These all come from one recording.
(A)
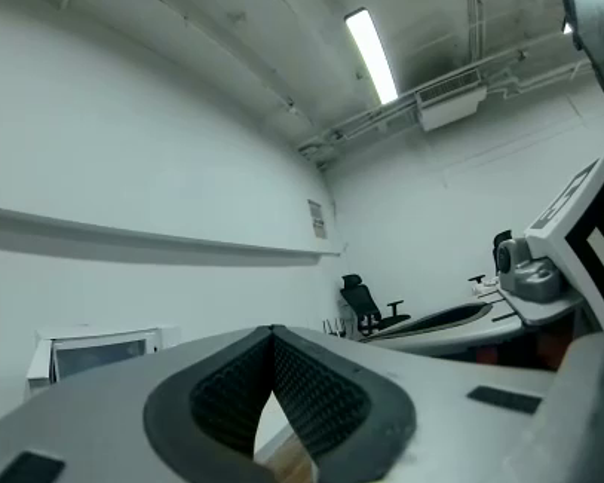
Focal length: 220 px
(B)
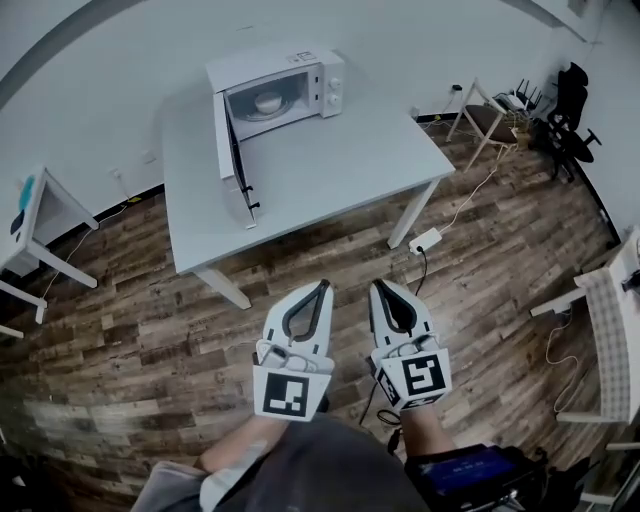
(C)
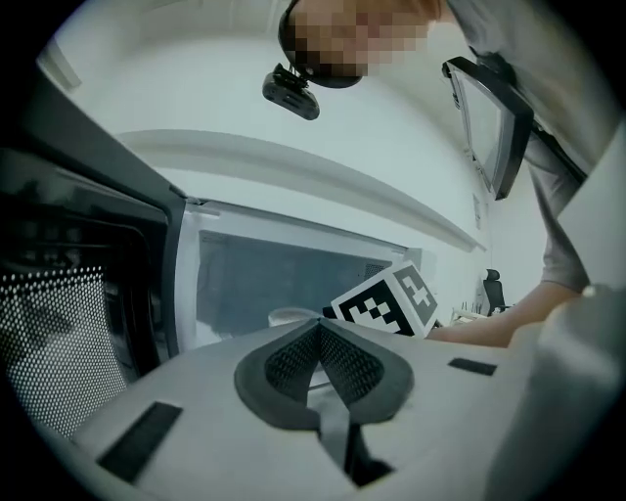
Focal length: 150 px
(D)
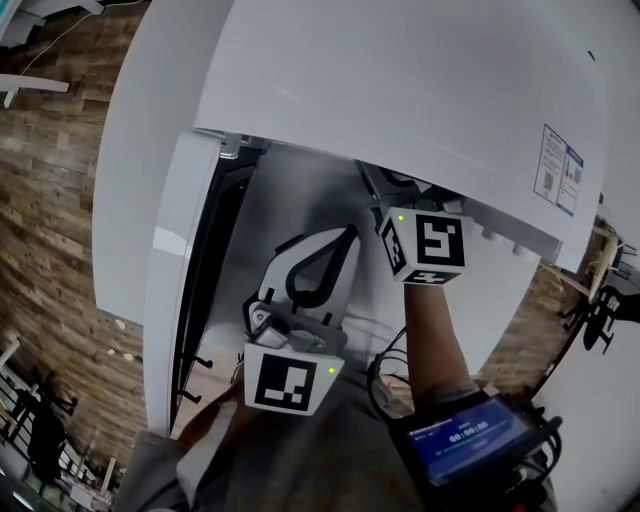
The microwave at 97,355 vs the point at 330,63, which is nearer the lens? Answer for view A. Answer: The microwave at 97,355.
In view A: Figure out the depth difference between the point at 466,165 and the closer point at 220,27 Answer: Roughly 138 centimeters.
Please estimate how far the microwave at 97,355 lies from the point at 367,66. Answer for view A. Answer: My estimate is 242 centimeters.
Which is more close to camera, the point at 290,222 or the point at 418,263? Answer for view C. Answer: The point at 290,222, I think.
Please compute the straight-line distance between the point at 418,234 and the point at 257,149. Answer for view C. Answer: It's about 126 centimeters.
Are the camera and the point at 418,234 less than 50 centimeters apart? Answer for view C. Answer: no
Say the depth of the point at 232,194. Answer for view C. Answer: I'd estimate 64 centimeters.
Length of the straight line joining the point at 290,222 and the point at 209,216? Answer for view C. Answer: approx 8 centimeters
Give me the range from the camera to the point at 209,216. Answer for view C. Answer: I'd estimate 12 centimeters.
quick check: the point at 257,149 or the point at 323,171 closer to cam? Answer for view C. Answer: The point at 257,149 is closer to the camera.
